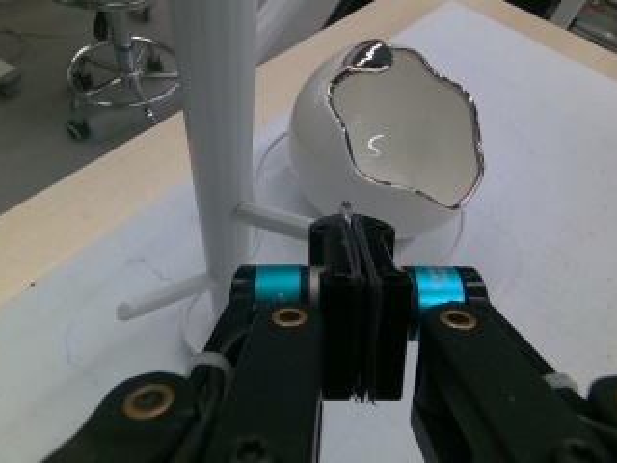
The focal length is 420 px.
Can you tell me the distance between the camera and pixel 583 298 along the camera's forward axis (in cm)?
32.0

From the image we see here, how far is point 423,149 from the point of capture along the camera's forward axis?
12.53 inches

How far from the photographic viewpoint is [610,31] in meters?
2.035

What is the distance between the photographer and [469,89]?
0.455m

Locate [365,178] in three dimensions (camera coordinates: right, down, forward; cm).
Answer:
(3.1, -2.9, 23.0)

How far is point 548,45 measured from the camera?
0.566 m

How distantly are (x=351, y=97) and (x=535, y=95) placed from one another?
293 mm

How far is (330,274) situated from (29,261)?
28.3 centimetres

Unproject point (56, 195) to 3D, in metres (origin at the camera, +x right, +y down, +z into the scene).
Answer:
(-0.195, -0.028, 0.322)

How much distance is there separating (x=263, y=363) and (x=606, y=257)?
1.257 feet

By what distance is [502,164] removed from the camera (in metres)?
0.393

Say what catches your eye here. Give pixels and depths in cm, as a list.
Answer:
- white post [213,145]: 12.3 cm
- eggshell bowl [400,145]: 32.1 cm

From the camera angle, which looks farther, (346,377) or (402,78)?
(402,78)

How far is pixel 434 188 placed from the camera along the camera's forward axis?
0.309 metres

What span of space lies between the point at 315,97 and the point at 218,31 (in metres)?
0.157

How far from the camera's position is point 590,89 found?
1.613 ft

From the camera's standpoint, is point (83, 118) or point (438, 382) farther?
point (83, 118)

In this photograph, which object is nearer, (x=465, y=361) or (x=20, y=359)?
(x=465, y=361)
